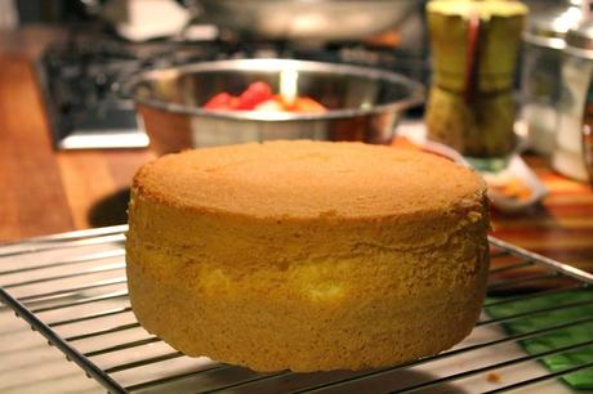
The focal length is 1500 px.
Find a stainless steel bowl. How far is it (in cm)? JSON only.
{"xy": [316, 80], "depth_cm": 128.9}
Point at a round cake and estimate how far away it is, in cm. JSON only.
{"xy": [307, 254], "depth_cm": 85.5}
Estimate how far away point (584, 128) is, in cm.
125.3
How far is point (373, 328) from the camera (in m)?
0.870
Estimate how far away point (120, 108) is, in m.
1.464
